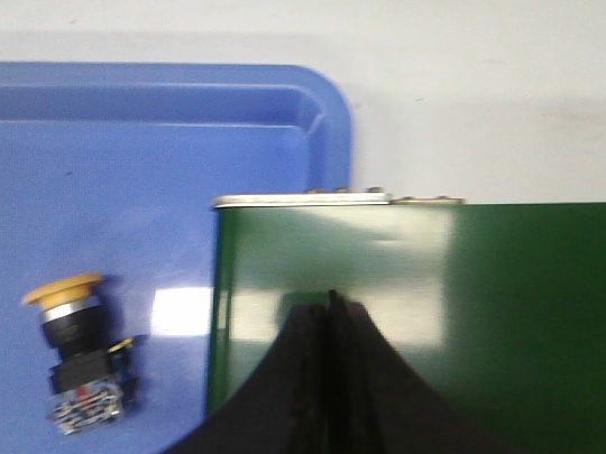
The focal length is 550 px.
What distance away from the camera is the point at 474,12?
12.49 inches

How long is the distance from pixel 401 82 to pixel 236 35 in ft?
0.329

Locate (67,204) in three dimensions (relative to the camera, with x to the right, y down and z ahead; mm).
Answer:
(-132, -13, 316)

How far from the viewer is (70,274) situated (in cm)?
31.2

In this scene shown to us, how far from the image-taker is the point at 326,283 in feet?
0.775

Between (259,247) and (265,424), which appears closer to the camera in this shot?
(265,424)

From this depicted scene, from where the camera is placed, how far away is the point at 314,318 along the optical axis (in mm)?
113

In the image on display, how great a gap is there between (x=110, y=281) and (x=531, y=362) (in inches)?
8.61

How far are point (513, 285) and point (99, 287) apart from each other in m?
0.216

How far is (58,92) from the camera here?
296 millimetres

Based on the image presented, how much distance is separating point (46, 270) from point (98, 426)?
0.093m

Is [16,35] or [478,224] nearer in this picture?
[478,224]

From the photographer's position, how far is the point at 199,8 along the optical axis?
1.071 ft

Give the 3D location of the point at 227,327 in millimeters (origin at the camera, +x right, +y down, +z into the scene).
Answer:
(-32, 43, 237)

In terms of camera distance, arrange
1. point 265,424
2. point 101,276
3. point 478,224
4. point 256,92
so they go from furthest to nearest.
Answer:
point 101,276 → point 256,92 → point 478,224 → point 265,424

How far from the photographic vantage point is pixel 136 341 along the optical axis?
306mm

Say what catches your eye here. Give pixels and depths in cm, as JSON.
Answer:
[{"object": "button", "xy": [74, 353], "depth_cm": 27.4}, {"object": "blue tray", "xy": [134, 173], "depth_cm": 31.4}, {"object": "green conveyor belt", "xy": [469, 308], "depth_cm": 23.2}]

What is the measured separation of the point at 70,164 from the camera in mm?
317
